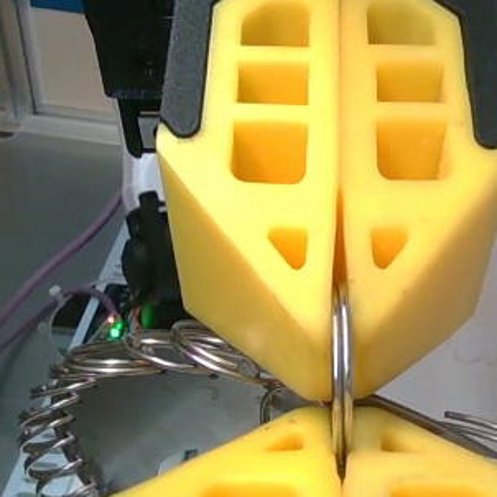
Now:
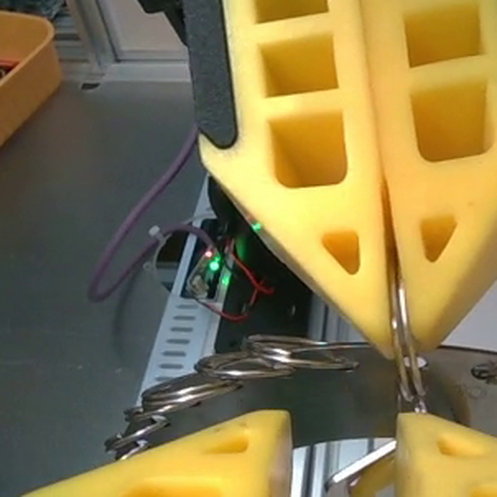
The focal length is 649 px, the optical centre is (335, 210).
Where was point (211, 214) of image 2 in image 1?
[119, 279]
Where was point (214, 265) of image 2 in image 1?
[115, 332]
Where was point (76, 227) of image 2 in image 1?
out of view
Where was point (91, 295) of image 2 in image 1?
out of view
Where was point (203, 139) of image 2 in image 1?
moved
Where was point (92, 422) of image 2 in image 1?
out of view
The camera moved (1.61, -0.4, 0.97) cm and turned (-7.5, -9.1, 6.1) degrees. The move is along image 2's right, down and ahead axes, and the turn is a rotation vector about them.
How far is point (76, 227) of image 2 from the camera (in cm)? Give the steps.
Match in image 1: out of view, so can't triangulate
Depth by eye ≈ 58.9 cm
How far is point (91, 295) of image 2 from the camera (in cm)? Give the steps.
Match in image 1: out of view, so can't triangulate
Depth by eye ≈ 53.5 cm
